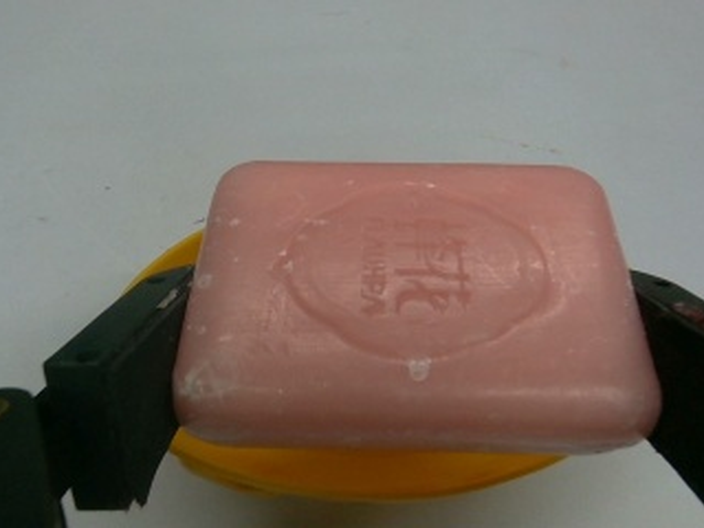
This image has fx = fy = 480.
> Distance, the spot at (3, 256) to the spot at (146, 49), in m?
0.132 meters
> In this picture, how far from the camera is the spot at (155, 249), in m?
0.184 meters
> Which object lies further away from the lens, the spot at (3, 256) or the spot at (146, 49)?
the spot at (146, 49)
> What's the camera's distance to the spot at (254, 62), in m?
0.245 meters
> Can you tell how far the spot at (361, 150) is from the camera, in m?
0.215 meters
